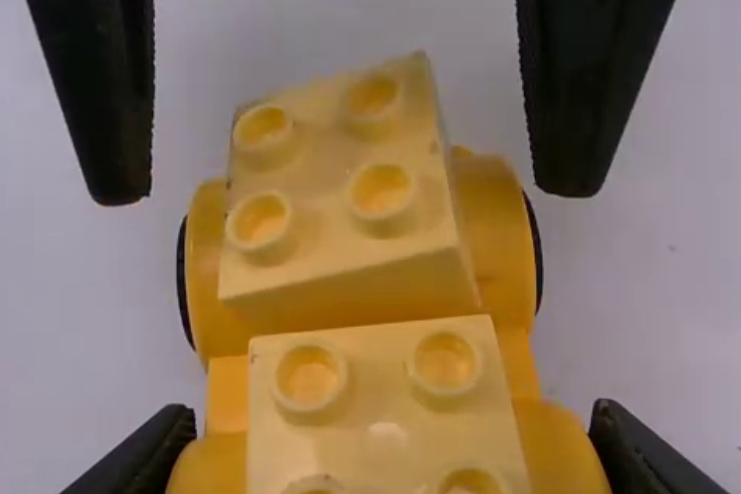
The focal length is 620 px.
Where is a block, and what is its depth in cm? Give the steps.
Pixel: (386, 469)
Opposite edges: (247, 449), (521, 449)
Apparent size = 521 − 247 = 274 px
Physical size ≈ 3.1 cm
Depth = focal length × physical size ÷ apparent size = 620 × 3.1 ÷ 274 = 7.0 cm
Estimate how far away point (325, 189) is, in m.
0.084
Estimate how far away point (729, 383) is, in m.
0.116
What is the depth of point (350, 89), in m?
0.090
